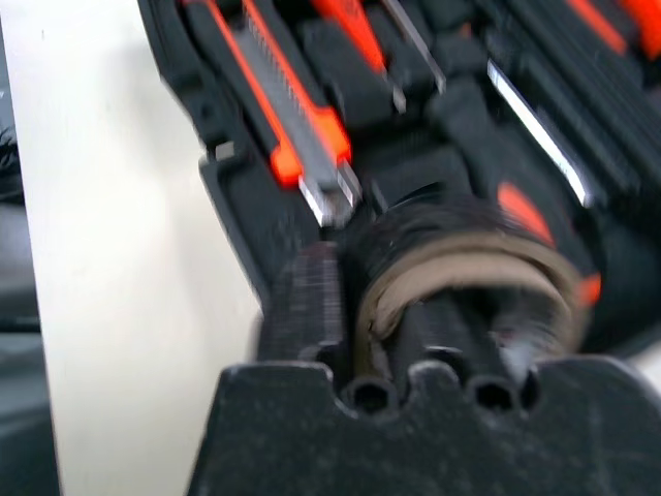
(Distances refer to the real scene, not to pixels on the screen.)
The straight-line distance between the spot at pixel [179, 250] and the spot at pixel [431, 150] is 10 cm.
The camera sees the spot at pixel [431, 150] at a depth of 15 cm.
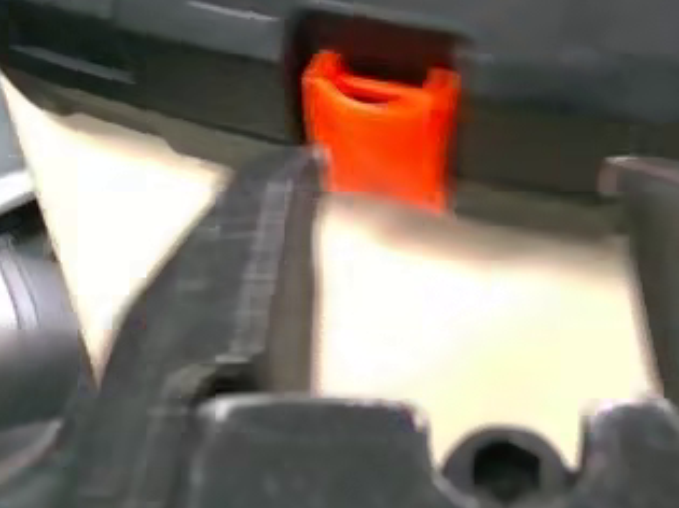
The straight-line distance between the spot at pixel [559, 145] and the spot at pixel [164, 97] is 9 cm.
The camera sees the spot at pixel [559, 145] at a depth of 17 cm.
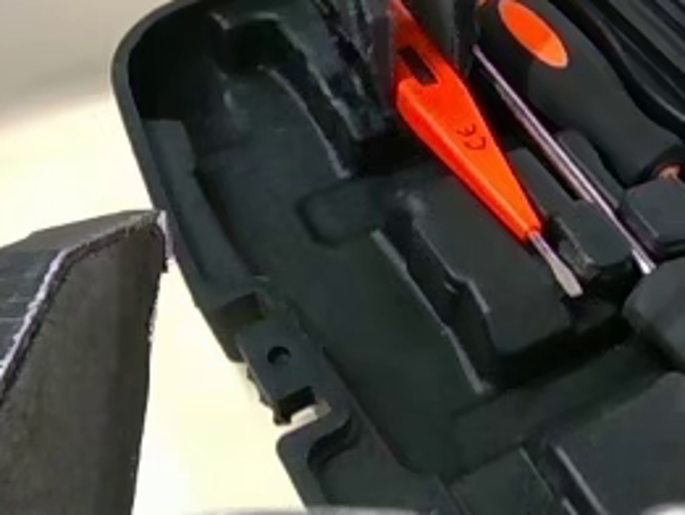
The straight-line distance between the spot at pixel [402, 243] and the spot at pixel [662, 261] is 6 cm.
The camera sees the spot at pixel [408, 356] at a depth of 24 cm.
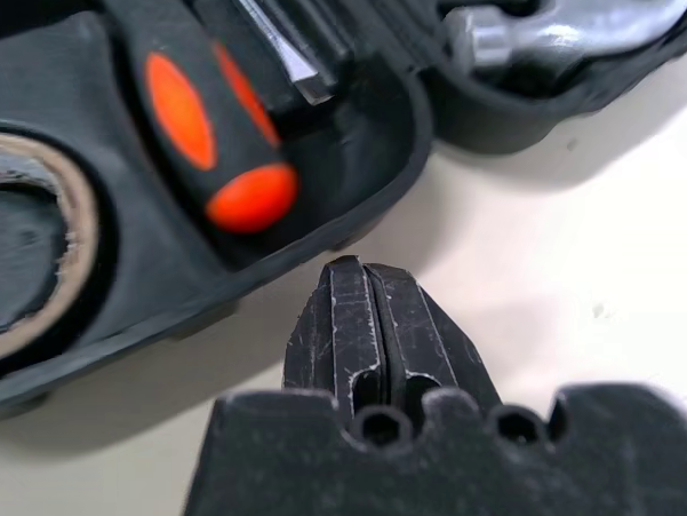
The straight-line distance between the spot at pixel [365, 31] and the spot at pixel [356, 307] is 8 cm.
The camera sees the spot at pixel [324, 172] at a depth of 13 cm.
